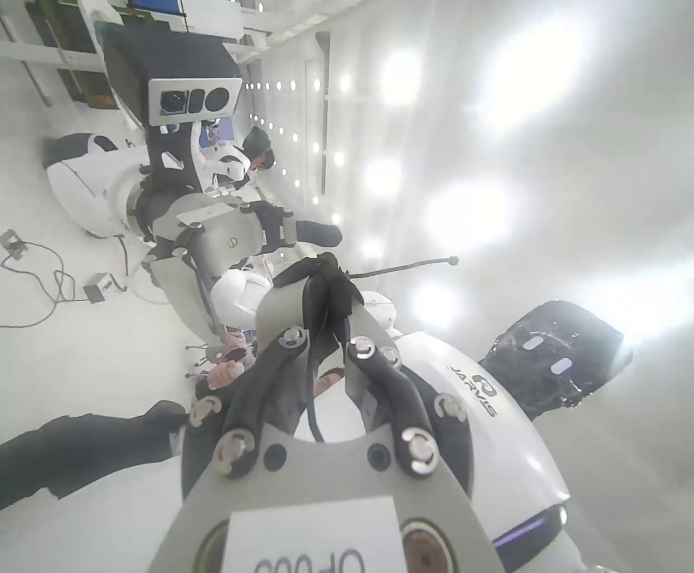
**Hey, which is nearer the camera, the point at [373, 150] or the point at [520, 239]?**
the point at [520, 239]

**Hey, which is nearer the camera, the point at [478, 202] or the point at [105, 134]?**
the point at [105, 134]

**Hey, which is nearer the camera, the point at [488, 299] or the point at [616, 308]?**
the point at [616, 308]

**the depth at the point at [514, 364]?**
44 centimetres

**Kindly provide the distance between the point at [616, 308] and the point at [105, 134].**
586 centimetres

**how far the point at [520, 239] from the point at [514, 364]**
370 centimetres

